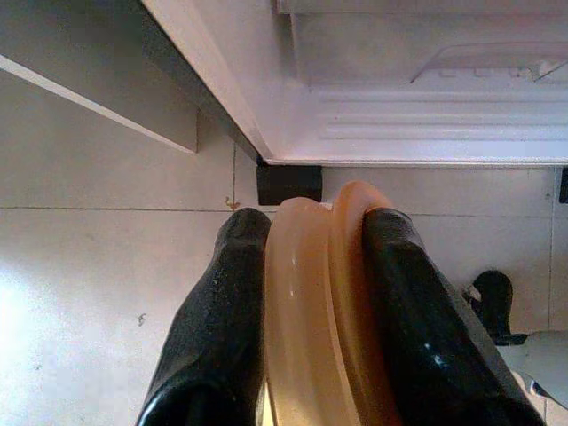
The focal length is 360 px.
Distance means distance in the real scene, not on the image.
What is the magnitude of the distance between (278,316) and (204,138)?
615 millimetres

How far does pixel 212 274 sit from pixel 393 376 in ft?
0.125

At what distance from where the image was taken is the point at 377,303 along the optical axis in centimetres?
7.1

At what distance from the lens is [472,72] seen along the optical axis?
53.5 cm

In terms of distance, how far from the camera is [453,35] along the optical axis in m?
0.443

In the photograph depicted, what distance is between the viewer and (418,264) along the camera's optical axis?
2.77 inches

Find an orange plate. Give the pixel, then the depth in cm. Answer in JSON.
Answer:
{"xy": [319, 311], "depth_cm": 7.0}

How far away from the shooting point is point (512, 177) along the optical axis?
641mm

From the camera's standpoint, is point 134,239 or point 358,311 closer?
point 358,311

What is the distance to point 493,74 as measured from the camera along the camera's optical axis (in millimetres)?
536

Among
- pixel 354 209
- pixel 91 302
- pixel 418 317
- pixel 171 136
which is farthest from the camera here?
pixel 91 302

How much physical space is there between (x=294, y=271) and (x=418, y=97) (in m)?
0.540

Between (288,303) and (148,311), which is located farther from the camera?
(148,311)

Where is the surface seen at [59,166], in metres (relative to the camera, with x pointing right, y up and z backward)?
(-0.427, 0.086, -0.664)

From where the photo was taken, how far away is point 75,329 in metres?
0.672

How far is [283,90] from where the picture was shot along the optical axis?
49.2 cm

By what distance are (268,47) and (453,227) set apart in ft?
1.553

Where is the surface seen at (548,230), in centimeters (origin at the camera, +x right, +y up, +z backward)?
(46.2, -3.2, -63.6)
